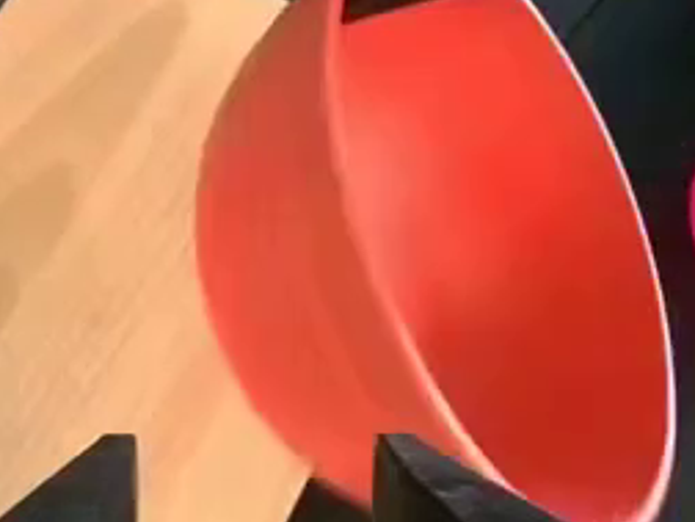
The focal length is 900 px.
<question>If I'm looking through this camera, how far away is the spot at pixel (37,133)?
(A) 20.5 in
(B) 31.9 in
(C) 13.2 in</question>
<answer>C</answer>
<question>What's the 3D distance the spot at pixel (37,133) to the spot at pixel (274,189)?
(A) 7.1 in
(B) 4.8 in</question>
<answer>A</answer>
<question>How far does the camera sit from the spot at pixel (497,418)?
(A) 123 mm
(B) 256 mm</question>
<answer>B</answer>
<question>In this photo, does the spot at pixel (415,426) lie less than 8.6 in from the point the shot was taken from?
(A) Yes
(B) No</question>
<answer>A</answer>
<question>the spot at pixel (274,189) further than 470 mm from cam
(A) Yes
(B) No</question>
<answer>B</answer>
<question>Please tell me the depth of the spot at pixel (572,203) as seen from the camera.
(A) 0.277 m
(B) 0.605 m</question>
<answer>A</answer>
